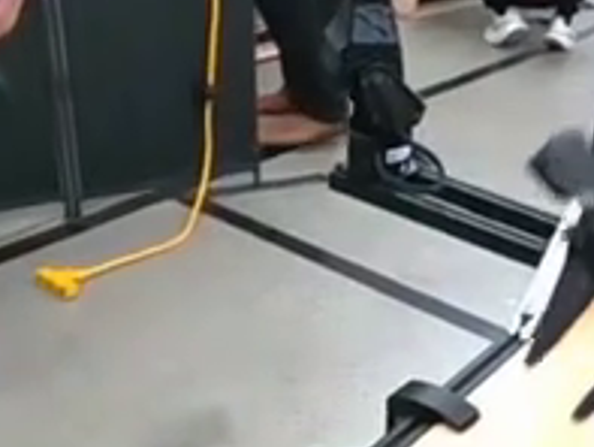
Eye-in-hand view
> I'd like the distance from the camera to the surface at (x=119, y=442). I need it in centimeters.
Close to 180.2 centimeters.
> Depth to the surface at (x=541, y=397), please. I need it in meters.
The depth is 0.679 meters.
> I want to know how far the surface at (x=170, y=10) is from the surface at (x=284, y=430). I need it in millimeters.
The distance is about 1165 millimeters.
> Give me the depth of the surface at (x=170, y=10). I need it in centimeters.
I'd estimate 253.9 centimeters.
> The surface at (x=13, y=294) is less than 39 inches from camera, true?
nope
